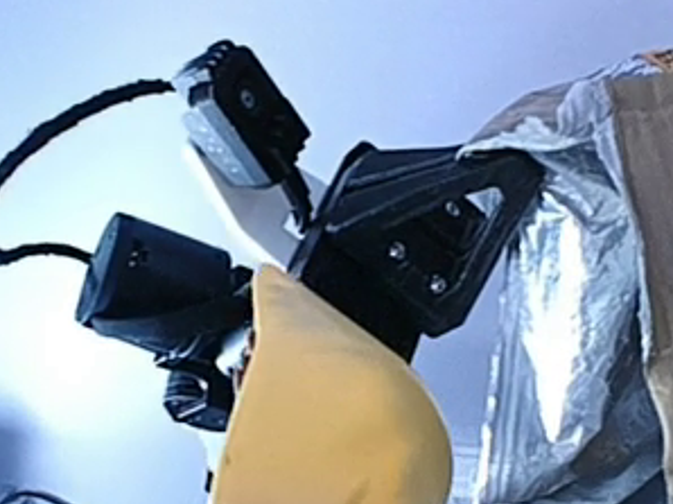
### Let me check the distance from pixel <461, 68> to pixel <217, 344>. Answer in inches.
19.9in.

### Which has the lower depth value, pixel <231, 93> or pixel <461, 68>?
Pixel <231, 93>.

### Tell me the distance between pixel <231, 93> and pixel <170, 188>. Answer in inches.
20.7in.

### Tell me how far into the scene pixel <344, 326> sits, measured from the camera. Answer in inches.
6.1in.

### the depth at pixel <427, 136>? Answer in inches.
30.8in.

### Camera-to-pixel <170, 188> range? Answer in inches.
31.1in.

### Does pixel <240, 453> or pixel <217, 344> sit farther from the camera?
Pixel <217, 344>.

